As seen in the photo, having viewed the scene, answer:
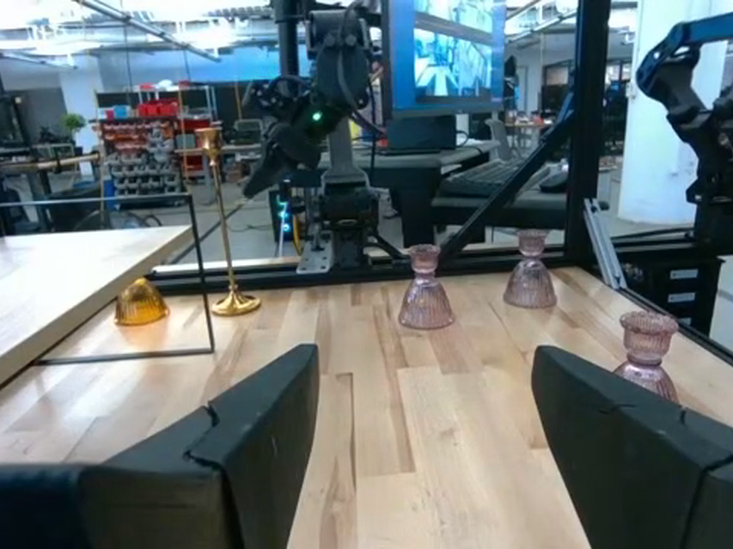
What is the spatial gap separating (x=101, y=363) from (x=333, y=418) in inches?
10.54

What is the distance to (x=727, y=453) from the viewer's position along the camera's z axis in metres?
0.06

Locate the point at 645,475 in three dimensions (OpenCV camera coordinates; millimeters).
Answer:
(39, 28, 67)

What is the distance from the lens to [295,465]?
0.287 ft

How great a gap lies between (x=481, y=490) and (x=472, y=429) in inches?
2.63

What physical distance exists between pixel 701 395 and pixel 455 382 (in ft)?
0.66

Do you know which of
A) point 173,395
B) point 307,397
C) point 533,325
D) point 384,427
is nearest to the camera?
point 307,397

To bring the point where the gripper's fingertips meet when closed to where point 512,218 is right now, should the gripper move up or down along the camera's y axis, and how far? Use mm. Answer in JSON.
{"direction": "up", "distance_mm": 113}

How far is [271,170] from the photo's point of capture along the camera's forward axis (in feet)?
2.03

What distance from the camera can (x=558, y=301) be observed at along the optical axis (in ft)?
1.99

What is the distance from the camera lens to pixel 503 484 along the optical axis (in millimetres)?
329

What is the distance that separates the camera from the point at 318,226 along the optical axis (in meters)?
0.77

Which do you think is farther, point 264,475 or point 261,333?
point 261,333

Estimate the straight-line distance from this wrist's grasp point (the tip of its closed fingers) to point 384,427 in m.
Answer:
0.31

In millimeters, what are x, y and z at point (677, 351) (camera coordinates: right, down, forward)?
(296, 73, 457)

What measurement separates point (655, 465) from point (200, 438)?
0.06 meters

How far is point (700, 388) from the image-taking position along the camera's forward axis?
1.301 feet

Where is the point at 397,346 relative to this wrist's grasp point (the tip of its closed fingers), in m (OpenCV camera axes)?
(0.020, 0.056, 0.412)

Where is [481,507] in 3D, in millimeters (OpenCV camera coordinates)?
(74, 149, 311)

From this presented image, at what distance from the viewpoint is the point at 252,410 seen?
0.07 metres

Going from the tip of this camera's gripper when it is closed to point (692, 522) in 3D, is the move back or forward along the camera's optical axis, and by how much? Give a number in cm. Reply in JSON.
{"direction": "back", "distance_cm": 5.1}

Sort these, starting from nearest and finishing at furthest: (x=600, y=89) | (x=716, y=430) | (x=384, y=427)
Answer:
(x=716, y=430) < (x=384, y=427) < (x=600, y=89)

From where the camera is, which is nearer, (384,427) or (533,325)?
(384,427)

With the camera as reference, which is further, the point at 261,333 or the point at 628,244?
the point at 628,244

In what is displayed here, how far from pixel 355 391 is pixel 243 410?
38.4 cm

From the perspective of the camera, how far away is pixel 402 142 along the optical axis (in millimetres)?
1054

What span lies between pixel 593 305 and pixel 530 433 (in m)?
0.27
